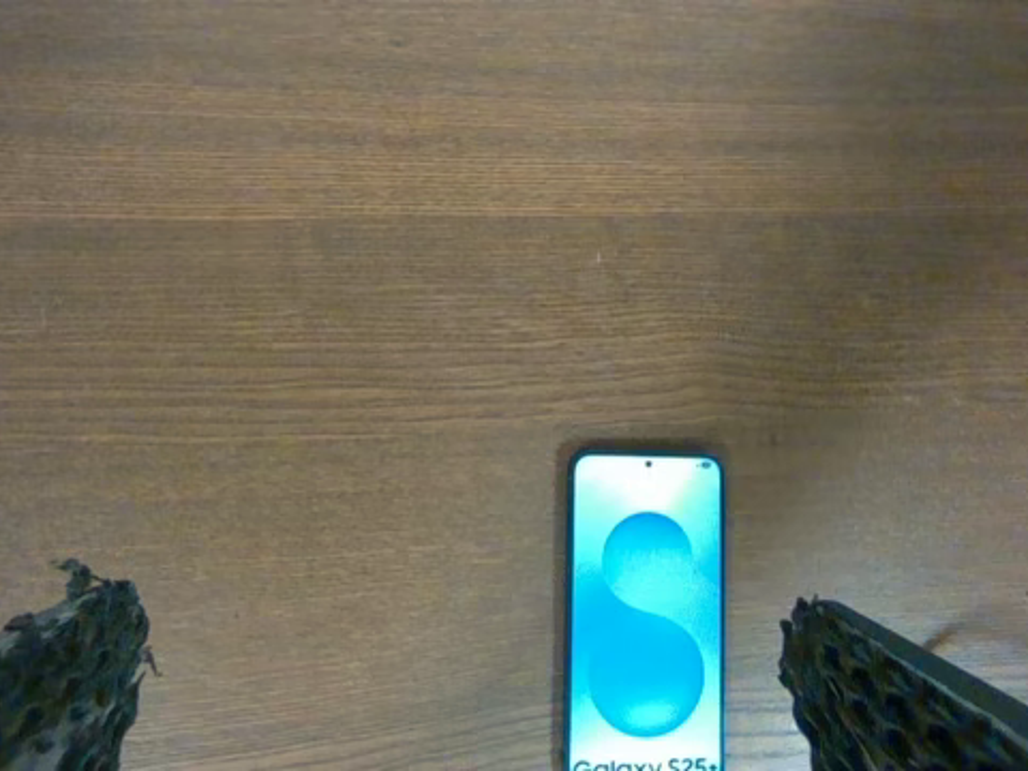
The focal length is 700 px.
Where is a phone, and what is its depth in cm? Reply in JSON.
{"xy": [645, 495], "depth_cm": 33.1}
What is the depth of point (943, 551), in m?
0.357
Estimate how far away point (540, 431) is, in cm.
33.7
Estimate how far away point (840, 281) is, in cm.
36.6
